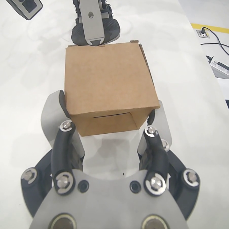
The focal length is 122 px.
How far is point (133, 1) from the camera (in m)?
0.345
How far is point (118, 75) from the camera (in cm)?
11.9
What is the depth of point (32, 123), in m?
0.169
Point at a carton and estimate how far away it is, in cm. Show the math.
Location: (108, 79)
Endpoints: (65, 92), (153, 82)
Apparent span = √((153 - 65)² + (92 - 82)²) = 89 px
Actual span ≈ 8.4 cm
Depth = focal length · actual span / apparent span = 122 · 8.4 / 89 = 11.5 cm
